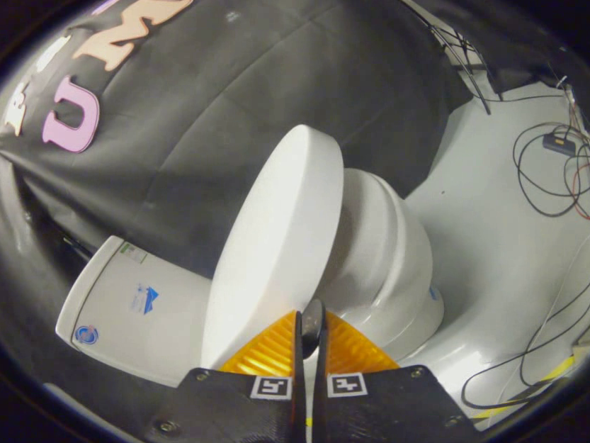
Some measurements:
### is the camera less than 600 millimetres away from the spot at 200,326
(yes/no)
Yes.

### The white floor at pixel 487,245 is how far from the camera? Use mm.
Its depth is about 394 millimetres.

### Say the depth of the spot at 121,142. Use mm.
About 557 millimetres from the camera.

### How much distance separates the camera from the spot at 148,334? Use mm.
It's about 320 millimetres away.

